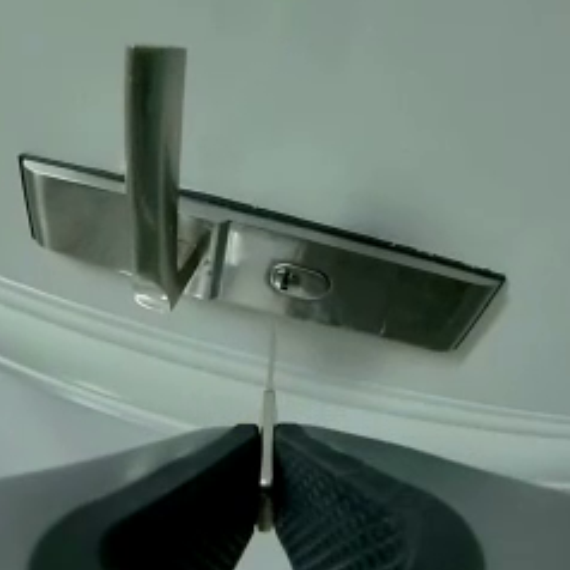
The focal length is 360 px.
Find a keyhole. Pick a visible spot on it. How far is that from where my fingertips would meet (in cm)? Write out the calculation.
Where the fingertips would meet: pixel (250, 422), depth ≈ 10.7 cm
Keyhole: pixel (298, 281), depth ≈ 21.2 cm
Forward = object depth - fingertip depth = 21.2 - 10.7 = 10.5 cm
Right of the fingertips ≈ 2.2 cm
Down from the fingertips ≈ -3.6 cm
Distance = sqrt(forward^2 + right^2 + down^2) = sqrt(10.5^2 + 2.2^2 + (-3.6)^2) = 11.3 cm
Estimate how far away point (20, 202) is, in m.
0.23
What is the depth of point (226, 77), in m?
0.17
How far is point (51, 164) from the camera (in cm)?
20.1
